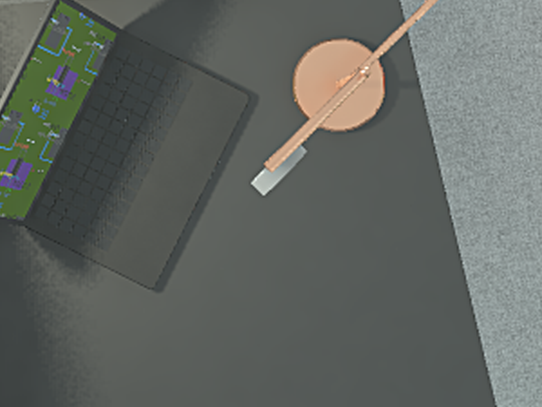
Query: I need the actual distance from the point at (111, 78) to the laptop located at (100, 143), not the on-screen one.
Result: 0.1 m
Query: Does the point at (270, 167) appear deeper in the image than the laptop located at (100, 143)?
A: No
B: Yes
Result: A
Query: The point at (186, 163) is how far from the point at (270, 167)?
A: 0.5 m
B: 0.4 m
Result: B
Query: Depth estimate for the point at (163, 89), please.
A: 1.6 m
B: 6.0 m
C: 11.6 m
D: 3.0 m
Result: A
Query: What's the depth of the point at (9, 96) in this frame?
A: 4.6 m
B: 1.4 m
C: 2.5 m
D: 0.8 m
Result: B
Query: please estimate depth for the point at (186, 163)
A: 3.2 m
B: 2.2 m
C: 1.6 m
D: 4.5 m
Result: C
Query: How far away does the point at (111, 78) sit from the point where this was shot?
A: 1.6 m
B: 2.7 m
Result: A
